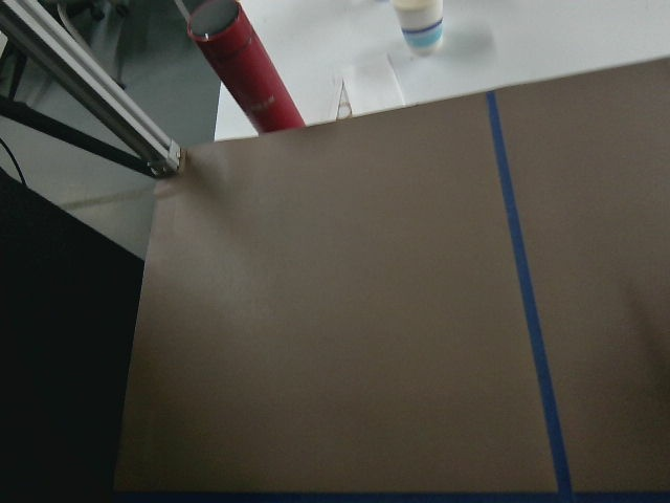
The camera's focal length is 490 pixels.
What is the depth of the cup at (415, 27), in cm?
68.1
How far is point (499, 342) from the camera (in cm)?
40.6
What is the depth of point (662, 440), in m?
0.348
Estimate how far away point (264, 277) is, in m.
0.495
